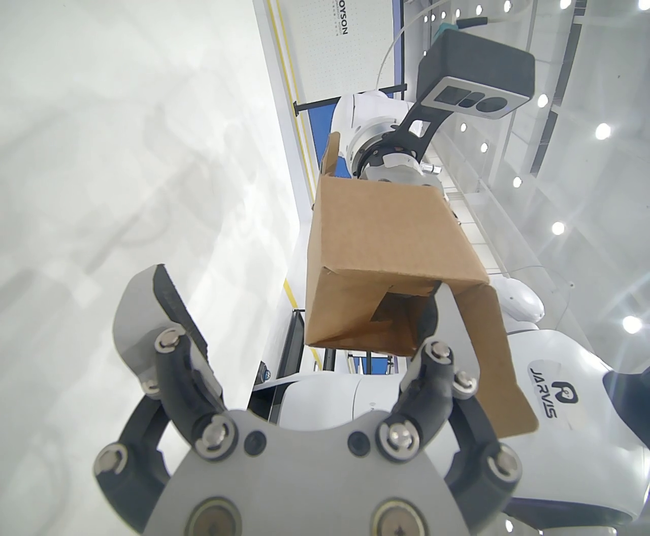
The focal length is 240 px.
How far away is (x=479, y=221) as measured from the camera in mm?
5163

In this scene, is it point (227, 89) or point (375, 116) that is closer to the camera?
point (375, 116)

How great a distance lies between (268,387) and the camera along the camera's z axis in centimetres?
73.4

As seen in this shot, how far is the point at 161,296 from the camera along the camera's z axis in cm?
8.8

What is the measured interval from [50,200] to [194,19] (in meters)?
0.29

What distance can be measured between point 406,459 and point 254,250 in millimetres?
414

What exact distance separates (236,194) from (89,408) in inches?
12.19

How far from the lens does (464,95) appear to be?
0.481 feet

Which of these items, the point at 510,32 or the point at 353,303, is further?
the point at 510,32

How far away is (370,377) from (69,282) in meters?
0.55

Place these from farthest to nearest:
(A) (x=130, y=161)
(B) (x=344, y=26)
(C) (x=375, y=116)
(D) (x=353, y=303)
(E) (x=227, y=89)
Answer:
(B) (x=344, y=26), (E) (x=227, y=89), (C) (x=375, y=116), (A) (x=130, y=161), (D) (x=353, y=303)

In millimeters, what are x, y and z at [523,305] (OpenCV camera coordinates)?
(440, 69, 481)

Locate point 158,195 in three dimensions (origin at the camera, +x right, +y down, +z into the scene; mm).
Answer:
(-147, -74, 231)

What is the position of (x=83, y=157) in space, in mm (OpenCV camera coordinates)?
(-162, -82, 162)

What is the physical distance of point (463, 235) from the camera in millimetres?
128

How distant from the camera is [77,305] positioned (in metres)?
0.16

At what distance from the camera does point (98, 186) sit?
174mm

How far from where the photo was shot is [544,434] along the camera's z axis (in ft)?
0.96

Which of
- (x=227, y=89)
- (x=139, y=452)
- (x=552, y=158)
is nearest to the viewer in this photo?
(x=139, y=452)

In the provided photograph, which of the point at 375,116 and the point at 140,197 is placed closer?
the point at 140,197

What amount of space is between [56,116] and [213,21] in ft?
0.95

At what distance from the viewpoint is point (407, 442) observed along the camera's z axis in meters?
0.05

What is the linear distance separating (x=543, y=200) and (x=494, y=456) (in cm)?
531.4
